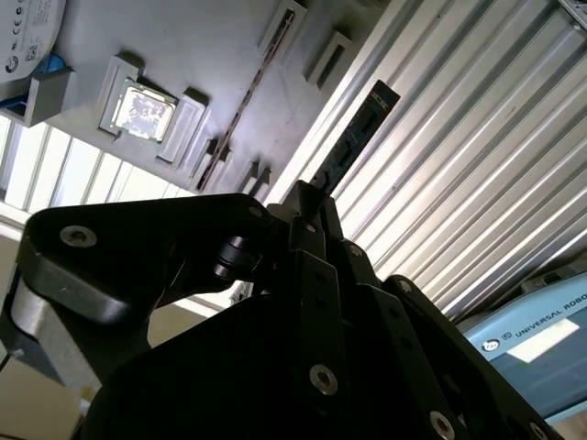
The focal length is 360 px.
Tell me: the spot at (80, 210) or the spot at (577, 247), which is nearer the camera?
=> That's the spot at (80, 210).
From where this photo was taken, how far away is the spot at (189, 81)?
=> 0.246 meters from the camera.
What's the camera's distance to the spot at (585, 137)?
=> I'd estimate 0.282 meters.
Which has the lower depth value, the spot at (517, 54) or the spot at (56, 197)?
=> That would be the spot at (517, 54).
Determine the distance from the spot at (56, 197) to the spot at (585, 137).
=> It comes to 0.428 meters.
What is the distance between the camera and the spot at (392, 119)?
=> The spot at (392, 119) sits about 0.271 meters away.
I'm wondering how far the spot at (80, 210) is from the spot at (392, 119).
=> Somewhere around 0.238 meters.
